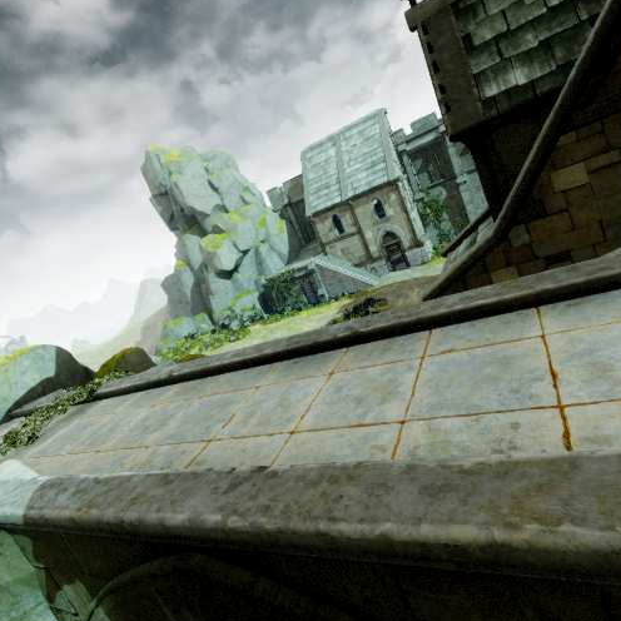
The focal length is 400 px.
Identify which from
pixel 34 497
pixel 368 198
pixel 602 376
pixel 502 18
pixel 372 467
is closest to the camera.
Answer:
pixel 372 467

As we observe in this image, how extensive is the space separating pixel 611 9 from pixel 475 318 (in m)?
6.05

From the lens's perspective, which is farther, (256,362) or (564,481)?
(256,362)

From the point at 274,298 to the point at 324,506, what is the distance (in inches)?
1418

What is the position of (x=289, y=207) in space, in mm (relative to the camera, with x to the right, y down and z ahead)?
(-2286, -11005, 41947)

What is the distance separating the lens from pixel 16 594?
5953 millimetres

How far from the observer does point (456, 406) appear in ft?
12.6

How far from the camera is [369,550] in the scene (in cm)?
264

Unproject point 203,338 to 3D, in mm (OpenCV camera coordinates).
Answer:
(-9494, 2422, 34902)

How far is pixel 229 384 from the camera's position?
6945 mm

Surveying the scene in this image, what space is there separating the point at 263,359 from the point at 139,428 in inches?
93.2

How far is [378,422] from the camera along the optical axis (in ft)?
13.5

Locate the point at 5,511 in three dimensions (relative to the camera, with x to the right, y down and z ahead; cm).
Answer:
(-398, 261, 512)

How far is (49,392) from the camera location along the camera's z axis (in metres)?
12.5

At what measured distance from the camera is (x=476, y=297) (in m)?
5.54

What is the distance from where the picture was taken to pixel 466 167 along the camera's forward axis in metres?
34.6

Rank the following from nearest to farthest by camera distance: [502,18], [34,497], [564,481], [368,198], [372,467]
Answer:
[564,481] → [372,467] → [34,497] → [502,18] → [368,198]

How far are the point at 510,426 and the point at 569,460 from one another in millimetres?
816

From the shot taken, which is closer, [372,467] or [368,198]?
[372,467]

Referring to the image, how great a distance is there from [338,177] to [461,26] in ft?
89.2

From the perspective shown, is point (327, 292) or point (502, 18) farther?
point (327, 292)

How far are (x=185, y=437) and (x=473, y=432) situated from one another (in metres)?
3.87

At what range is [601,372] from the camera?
3.51 metres
